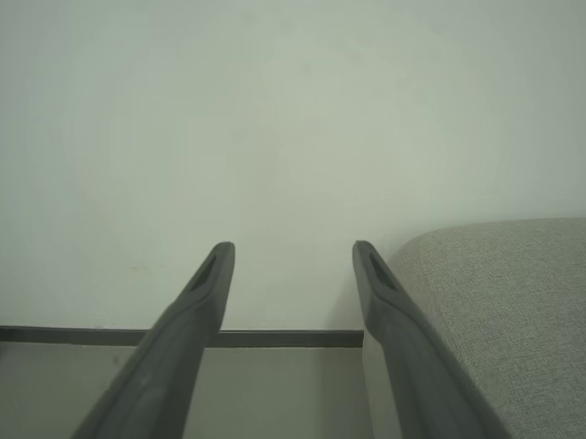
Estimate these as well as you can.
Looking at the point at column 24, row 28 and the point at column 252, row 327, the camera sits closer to the point at column 24, row 28.
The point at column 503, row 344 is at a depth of 203 mm.
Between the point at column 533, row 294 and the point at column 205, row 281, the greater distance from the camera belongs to the point at column 533, row 294.
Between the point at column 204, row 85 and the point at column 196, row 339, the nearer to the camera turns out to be the point at column 196, row 339.
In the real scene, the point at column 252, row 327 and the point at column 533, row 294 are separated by 463 mm, point to point.
